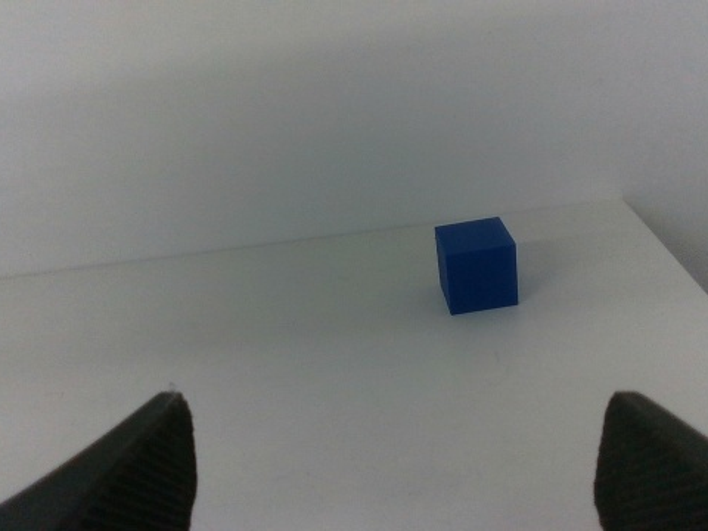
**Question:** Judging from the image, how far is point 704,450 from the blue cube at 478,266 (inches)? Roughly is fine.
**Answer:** About 15 inches.

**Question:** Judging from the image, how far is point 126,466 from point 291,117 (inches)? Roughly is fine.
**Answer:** About 21 inches.

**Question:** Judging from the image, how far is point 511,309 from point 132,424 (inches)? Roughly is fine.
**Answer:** About 17 inches.

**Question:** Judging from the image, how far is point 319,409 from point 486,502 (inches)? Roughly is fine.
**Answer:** About 5 inches.

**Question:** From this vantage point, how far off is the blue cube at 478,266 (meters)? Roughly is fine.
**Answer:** It's about 0.47 meters away.

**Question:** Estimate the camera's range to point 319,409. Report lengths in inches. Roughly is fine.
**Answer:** It's roughly 17 inches from the lens.

